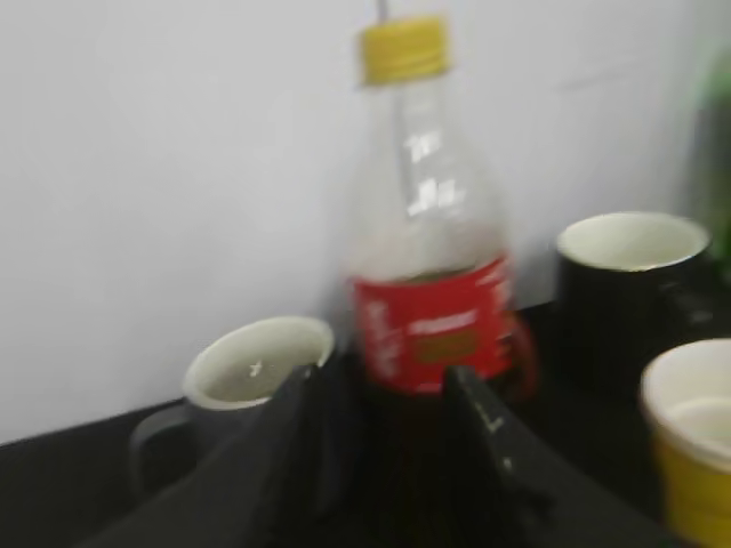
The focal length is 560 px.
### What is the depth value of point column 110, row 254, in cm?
about 38.3 centimetres

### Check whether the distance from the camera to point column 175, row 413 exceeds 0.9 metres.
nope

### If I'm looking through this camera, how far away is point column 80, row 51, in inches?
about 13.3 inches

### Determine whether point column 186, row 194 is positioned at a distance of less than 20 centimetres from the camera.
nope

